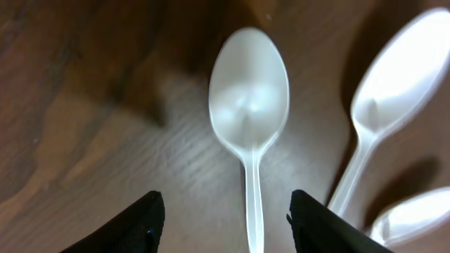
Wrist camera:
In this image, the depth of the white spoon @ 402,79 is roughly 11.6 centimeters.
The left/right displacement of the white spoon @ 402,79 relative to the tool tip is 9.2 centimeters right.
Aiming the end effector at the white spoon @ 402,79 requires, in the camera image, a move up.
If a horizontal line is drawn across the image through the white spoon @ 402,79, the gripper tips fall below it.
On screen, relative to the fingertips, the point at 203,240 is lower.
